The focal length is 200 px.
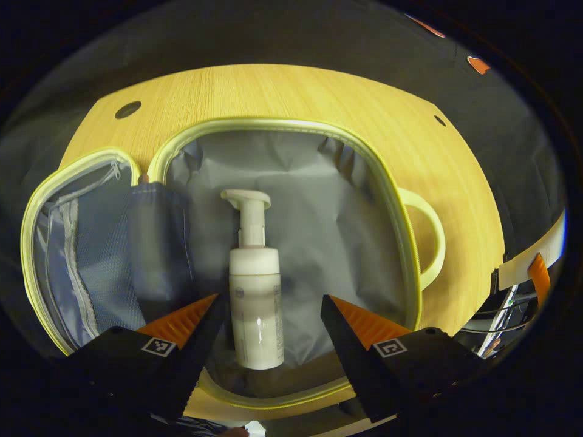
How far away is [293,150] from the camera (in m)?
0.21

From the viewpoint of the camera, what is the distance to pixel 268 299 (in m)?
0.15

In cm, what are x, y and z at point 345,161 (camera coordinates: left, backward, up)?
(-6.4, -21.2, 7.5)

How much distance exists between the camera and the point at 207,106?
25.1 cm

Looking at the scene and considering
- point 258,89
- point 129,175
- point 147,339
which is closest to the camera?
point 147,339

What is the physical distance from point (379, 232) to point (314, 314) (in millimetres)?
123

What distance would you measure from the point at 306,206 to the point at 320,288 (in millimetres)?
107

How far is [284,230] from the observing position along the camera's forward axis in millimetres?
213

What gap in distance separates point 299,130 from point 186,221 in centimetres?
15.9

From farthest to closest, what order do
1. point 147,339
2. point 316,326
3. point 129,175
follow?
point 316,326 → point 129,175 → point 147,339

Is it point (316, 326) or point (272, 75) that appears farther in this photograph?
point (272, 75)

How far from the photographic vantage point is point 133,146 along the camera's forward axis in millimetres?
201

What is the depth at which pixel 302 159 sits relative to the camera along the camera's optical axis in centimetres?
22.2

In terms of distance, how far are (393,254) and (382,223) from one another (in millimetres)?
39

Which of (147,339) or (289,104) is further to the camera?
(289,104)

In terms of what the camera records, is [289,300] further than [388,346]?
Yes

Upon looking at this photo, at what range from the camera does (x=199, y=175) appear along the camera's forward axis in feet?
0.65

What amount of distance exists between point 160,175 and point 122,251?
9.1 cm

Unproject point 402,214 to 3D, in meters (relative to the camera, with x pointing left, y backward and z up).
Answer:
(-0.111, -0.172, 0.005)

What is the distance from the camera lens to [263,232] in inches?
6.79

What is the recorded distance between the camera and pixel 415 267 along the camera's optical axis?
157 millimetres

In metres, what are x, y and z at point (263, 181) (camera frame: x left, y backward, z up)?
(0.033, -0.222, 0.049)

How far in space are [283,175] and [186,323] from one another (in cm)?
20.1
